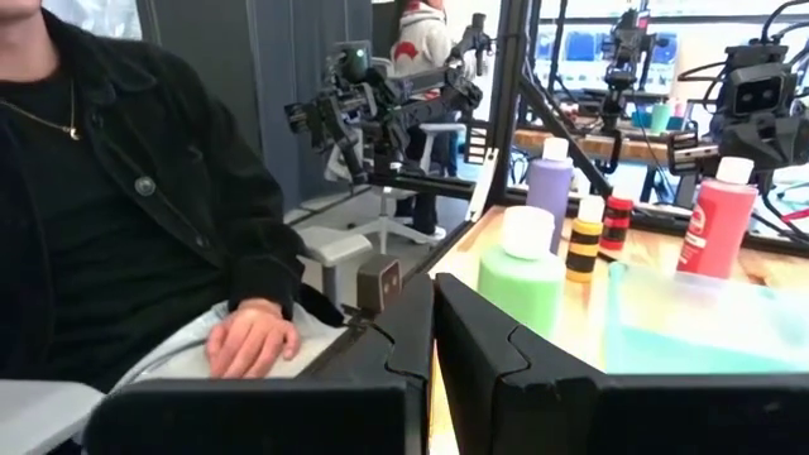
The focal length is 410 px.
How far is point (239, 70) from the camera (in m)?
2.276
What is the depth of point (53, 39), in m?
0.458
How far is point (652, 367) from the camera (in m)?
0.359
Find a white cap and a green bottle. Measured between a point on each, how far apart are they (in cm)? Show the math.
White cap: pixel (526, 231), depth ≈ 22.7 cm
Green bottle: pixel (521, 273), depth ≈ 22.6 cm
Offset across the image ≈ 2.3 cm
Depth offset = 22.7 − 22.6 = 0.1 cm
Total distance = √(offset across the image² + depth offset²) = √(2.3² + 0.1²) = 2.3 cm
